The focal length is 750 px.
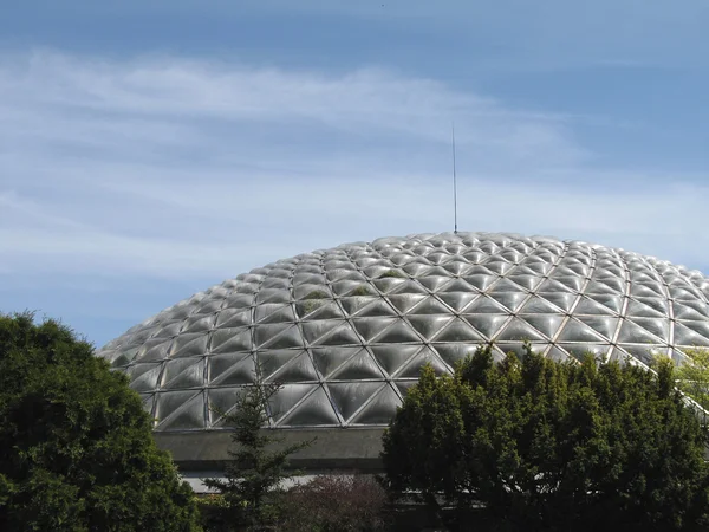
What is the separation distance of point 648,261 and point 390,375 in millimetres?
21230

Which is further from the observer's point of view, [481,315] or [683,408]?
[481,315]

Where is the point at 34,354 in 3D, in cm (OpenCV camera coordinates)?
(-758, 209, 1780)

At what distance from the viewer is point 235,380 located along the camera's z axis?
90.5 ft

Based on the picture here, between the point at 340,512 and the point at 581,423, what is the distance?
6483 millimetres

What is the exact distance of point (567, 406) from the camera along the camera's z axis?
1941 cm

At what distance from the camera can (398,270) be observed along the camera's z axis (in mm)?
34719

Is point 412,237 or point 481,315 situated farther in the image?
point 412,237

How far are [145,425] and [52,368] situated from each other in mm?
2535

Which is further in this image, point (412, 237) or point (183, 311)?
point (412, 237)

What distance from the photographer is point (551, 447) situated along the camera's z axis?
18.1 m

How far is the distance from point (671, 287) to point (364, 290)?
15.6 meters

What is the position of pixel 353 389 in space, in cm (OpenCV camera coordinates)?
(-2, 429, 2606)

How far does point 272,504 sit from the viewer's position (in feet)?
61.8

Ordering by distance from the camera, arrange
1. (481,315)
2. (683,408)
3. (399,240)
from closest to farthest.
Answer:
(683,408) → (481,315) → (399,240)

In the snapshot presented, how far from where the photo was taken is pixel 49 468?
16.2 meters

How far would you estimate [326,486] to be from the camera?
20.1 meters

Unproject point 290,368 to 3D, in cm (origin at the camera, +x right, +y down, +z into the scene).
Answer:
(-236, 374, 2748)

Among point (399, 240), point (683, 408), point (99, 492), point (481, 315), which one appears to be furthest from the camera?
point (399, 240)

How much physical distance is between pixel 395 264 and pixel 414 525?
646 inches

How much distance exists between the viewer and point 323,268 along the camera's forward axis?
37062mm

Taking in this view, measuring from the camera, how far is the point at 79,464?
16.3 m

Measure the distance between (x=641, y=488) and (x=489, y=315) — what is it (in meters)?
12.6
